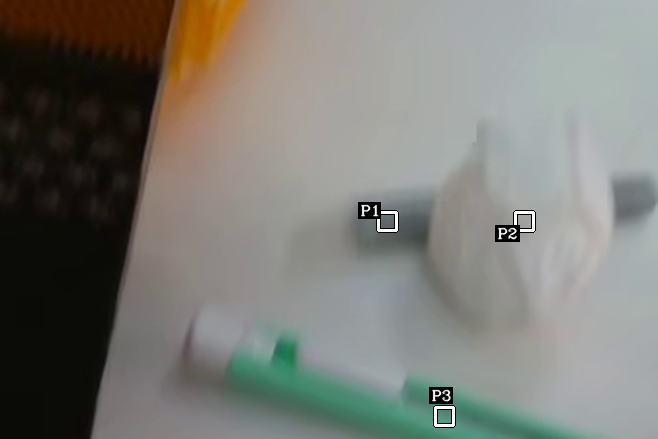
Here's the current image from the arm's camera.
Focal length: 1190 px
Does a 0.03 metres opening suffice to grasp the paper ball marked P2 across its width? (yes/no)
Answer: no
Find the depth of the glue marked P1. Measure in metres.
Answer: Its depth is about 0.354 metres.
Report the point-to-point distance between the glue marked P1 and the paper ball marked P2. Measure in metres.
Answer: 0.054 metres
